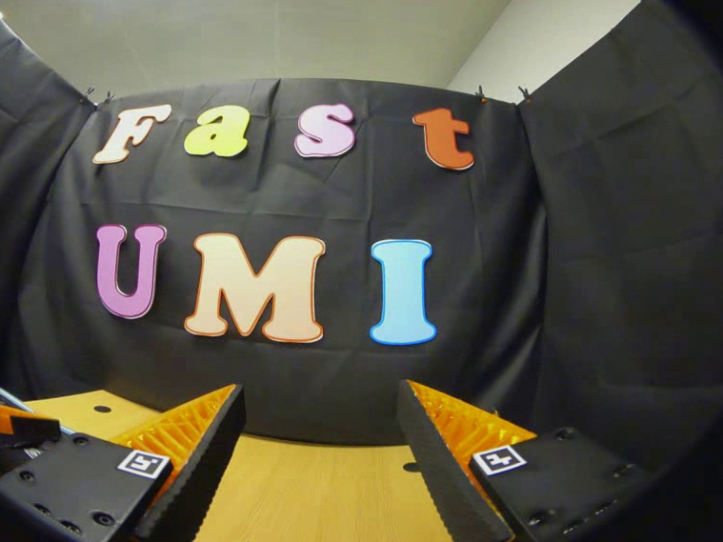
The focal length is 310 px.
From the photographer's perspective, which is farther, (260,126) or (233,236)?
(260,126)

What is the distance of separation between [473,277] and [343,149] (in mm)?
577

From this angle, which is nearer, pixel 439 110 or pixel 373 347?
pixel 373 347

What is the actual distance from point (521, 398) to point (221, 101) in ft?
5.004

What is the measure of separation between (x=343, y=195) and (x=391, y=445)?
2.677 feet

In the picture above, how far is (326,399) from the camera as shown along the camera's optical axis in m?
0.714

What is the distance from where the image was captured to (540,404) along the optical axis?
0.691 m

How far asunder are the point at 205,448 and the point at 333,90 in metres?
1.177

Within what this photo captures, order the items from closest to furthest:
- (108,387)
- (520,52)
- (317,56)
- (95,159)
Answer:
(108,387) < (95,159) < (520,52) < (317,56)

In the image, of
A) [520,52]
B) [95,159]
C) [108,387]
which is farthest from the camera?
[520,52]

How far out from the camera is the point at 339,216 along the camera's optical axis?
826mm

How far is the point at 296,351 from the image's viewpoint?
729mm

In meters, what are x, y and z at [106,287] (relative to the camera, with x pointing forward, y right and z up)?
(0.689, -0.772, -0.074)

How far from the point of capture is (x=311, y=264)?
0.784 meters

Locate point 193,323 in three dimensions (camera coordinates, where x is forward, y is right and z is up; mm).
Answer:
(707, -436, -165)

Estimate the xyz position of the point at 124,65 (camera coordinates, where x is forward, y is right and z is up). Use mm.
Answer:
(1438, -2054, 2076)

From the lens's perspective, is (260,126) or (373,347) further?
(260,126)

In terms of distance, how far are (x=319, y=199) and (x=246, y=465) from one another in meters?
0.827

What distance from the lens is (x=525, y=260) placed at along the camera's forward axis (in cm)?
80.6

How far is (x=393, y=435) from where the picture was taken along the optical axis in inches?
28.15

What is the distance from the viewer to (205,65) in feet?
5.668

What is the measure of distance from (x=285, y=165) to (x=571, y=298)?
938 millimetres

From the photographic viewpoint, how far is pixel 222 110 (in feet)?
2.864
